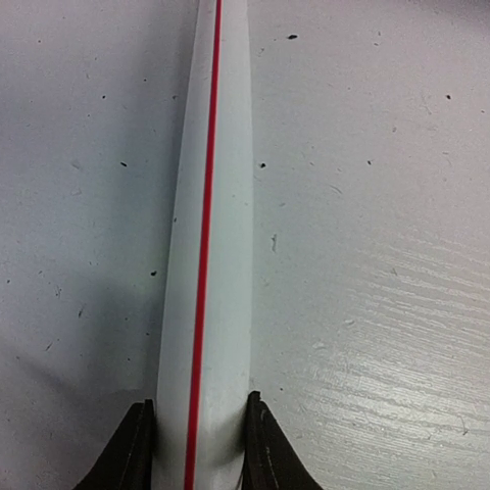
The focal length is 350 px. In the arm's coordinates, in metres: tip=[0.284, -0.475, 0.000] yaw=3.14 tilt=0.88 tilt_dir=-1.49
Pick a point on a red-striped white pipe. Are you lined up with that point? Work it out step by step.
Red-striped white pipe: pixel (203, 382)
Where the gripper would land, going straight down: (201, 414)
Offset right in the image ≈ 0.001 m
Offset up in the image ≈ 0.009 m
Image right, in the arm's axes = (cos(yaw), sin(yaw)) = (cos(3.14), sin(3.14)) = (-1.000, 0.002)
Image up, in the arm's axes = (-sin(yaw), cos(yaw)) = (-0.002, -1.000)
Move = offset right * image right + offset up * image up = 0.001 * (-1.000, 0.002) + 0.009 * (-0.002, -1.000) = (-0.001, -0.009) m
Goal = tip + move = (0.284, -0.475) + (-0.001, -0.009) = (0.283, -0.484) m
Distance to move = sqrt((-0.001)^2 + (-0.009)^2) = 0.009 m
Lined up (within 0.02 m)? 0.009 < 0.02, so yes
